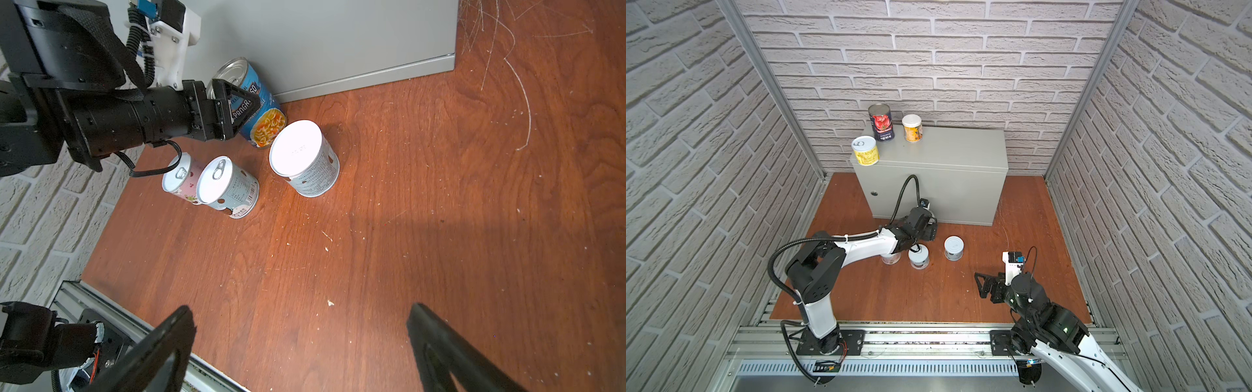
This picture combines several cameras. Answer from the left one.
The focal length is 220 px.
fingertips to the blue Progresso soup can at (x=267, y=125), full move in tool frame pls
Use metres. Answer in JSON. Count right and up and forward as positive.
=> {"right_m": -0.048, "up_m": 0.015, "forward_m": 0.306}
